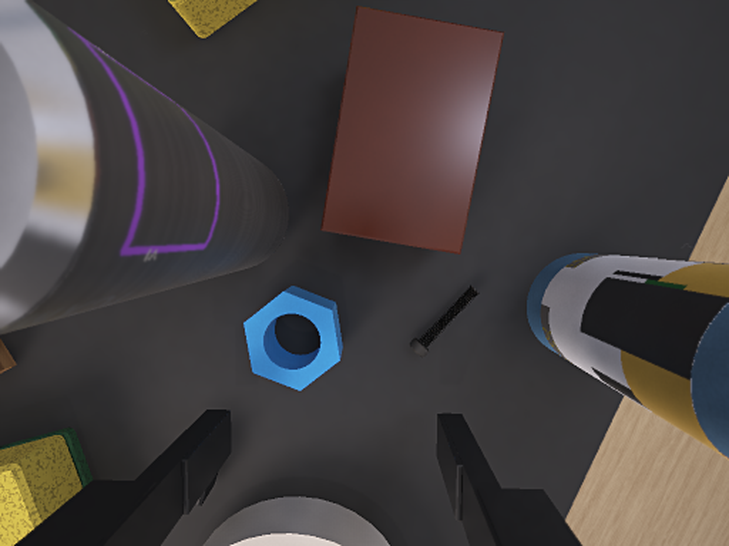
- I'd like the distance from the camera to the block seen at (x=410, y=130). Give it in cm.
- ~13.1 cm.
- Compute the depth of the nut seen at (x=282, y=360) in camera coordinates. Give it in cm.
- ~17.3 cm.
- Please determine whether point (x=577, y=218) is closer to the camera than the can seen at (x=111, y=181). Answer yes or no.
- No.
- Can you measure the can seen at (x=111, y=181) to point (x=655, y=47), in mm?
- ~222 mm.
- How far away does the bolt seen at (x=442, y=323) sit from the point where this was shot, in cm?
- ~17.6 cm.
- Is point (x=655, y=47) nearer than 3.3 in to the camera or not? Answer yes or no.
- No.
